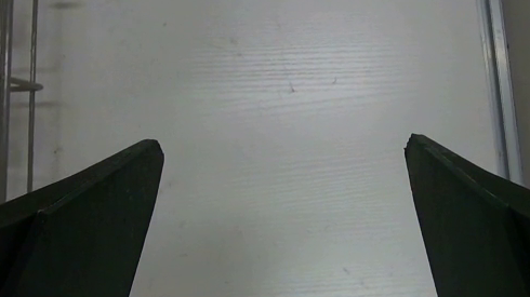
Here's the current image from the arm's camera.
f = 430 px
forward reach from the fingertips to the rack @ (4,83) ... 99 millimeters
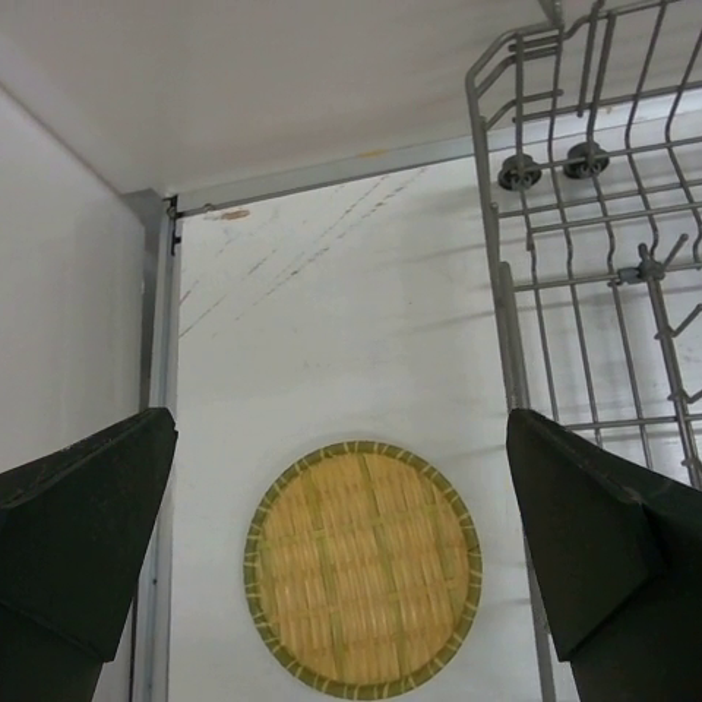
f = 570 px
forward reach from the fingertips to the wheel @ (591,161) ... 322 millimeters
